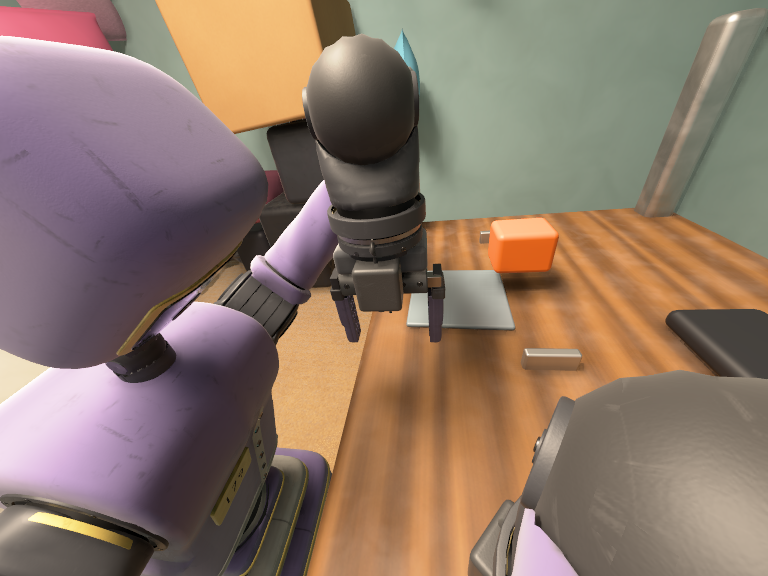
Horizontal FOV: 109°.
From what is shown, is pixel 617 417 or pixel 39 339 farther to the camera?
pixel 39 339

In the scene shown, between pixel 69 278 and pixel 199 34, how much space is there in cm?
165.2

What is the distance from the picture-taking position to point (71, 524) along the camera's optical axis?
0.17 metres

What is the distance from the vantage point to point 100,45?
1.60m

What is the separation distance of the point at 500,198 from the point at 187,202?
2.44 m

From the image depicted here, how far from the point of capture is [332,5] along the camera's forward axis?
1329 millimetres

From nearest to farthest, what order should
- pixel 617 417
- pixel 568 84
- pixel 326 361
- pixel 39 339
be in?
pixel 617 417, pixel 39 339, pixel 326 361, pixel 568 84

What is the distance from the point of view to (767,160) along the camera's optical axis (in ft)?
5.04

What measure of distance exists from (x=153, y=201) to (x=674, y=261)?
2.063 feet

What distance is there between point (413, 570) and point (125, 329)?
0.759ft

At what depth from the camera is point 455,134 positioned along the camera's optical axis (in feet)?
6.57

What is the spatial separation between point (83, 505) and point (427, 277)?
26.3 cm

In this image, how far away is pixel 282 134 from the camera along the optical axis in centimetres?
144.0

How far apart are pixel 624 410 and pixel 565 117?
2.46 metres

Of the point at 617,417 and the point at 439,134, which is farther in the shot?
the point at 439,134

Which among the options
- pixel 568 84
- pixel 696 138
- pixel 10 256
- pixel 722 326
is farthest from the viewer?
pixel 568 84

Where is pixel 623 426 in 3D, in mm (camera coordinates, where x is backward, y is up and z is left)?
(-47, -24, -41)

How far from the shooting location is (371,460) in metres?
0.25

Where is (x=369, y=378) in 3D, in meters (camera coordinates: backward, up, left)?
(-0.319, -0.105, 0.017)

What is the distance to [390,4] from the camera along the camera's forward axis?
1.66 metres

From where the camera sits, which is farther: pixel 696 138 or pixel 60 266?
pixel 696 138

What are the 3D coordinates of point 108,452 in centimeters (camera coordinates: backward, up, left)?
(-17.9, -10.6, 17.8)

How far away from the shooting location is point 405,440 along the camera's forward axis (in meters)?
0.26
